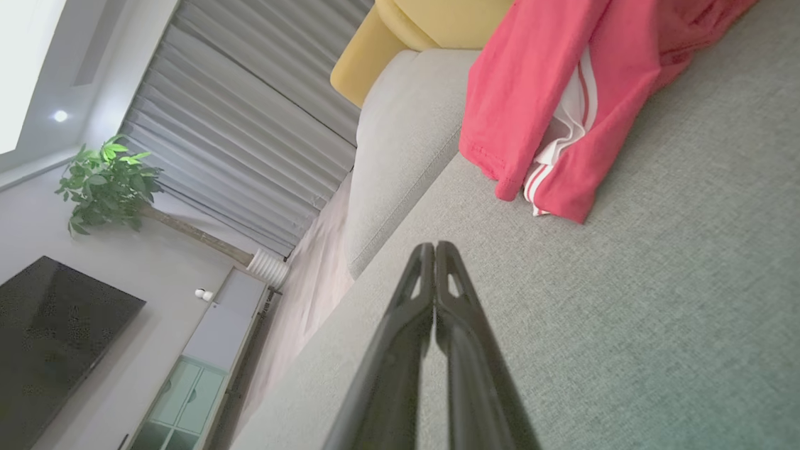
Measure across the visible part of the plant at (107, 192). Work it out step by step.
True size ≈ 69.9 cm
Edges: (103, 142), (111, 224)
Size in pixels = sqrt((111 - 103)^2 + (224 - 142)^2) = 82 px
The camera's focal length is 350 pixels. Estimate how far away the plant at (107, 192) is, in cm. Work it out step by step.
Distance = focal length * true size / size in pixels = 350 * 69.9 / 82 = 298.4 cm
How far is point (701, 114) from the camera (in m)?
0.18
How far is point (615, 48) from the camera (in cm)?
19.5
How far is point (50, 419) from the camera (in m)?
1.72
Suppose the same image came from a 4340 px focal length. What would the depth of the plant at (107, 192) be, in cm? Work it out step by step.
Distance = focal length * true size / size in pixels = 4340 * 69.9 / 82 = 3699.6 cm
